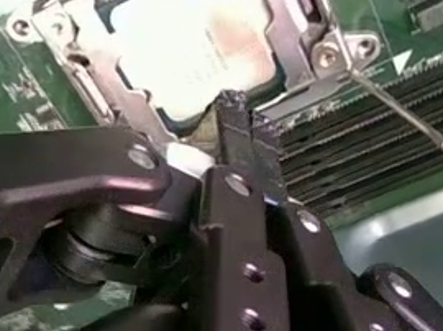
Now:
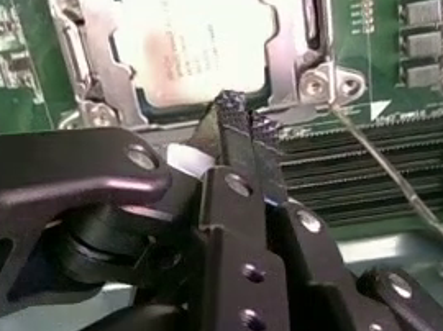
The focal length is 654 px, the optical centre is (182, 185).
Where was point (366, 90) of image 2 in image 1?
[383, 47]
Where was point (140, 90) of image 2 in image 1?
[160, 110]
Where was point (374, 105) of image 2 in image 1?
[397, 59]
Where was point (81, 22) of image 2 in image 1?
[86, 62]
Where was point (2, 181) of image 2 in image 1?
on the gripper
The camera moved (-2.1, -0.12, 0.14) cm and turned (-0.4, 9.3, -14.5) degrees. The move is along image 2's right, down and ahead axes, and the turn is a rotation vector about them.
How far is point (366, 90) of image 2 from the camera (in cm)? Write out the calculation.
In image 1: (383, 47)
Lens distortion: small
Corrected for the turn = (383, 47) rotated by (0.4, -9.3, 14.5) degrees = (300, 87)
Disparity in x = 300 − 366 = -66 px
Pixels from centre = 300 − 182 = 118 px
Depth = (focal length × move right − pixels from centre × move ahead) / disparity = (654 × (-2.1) − 118 × 0.14) / (-66) = (-1373.4 − 16.52) / (-66) = -1389.92 / (-66) = 21.1 cm
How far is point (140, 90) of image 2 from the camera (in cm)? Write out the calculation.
In image 1: (160, 110)
Lens distortion: small
Corrected for the turn = (160, 110) rotated by (0.4, -9.3, 14.5) degrees = (74, 87)
Disparity in x = 74 − 140 = -66 px
Pixels from centre = 74 − 182 = -108 px
Depth = (focal length × move right − pixels from centre × move ahead) / disparity = (654 × (-2.1) − (-108) × 0.14) / (-66) = (-1373.4 − (-15.12)) / (-66) = -1358.28 / (-66) = 20.6 cm
